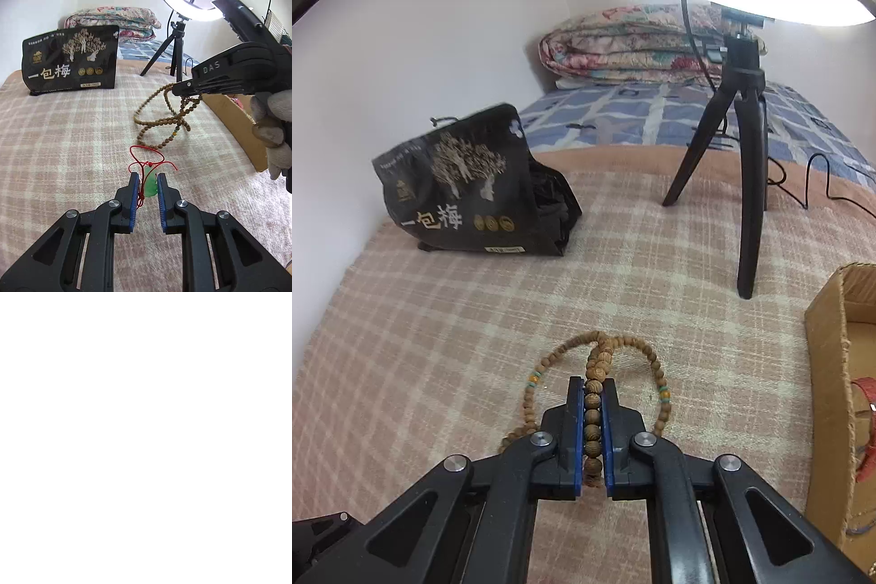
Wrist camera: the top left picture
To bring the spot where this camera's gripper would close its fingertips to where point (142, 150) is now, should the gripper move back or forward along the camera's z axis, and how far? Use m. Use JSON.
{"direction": "forward", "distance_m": 0.063}

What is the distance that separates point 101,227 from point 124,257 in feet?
0.291

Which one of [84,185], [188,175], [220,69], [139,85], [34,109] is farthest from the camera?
[139,85]

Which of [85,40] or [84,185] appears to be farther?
[85,40]

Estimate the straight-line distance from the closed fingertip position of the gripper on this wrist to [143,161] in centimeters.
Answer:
5.3

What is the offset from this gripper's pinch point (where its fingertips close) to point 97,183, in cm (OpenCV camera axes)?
(-5.8, 1.5, 2.1)

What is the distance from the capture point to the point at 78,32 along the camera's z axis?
0.593 feet

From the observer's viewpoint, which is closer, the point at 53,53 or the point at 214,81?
the point at 214,81

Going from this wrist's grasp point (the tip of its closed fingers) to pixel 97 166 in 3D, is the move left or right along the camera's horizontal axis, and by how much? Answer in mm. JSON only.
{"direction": "left", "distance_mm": 62}

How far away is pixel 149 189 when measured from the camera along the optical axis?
0.112 metres

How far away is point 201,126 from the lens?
25.6 centimetres

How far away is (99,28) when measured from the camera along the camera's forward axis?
0.619ft

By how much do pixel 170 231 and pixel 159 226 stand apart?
0.258 ft

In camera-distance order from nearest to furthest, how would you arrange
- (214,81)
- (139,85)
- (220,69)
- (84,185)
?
(220,69), (214,81), (84,185), (139,85)

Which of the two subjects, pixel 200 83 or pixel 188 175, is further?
pixel 188 175

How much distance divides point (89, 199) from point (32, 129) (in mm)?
165

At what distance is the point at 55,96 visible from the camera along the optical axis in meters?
0.244

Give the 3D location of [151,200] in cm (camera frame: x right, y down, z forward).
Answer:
(0.6, 6.3, 15.2)

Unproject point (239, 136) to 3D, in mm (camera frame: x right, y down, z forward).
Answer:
(196, -17, 241)

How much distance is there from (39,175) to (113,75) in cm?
24.6

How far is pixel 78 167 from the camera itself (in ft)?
0.524

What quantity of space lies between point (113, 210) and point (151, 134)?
160 millimetres

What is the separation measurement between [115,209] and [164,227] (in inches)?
1.17

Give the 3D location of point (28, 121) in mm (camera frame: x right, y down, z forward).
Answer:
(-220, -42, 185)

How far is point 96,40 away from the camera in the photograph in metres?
0.208

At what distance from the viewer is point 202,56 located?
58.42 inches

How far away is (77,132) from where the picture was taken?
0.639ft
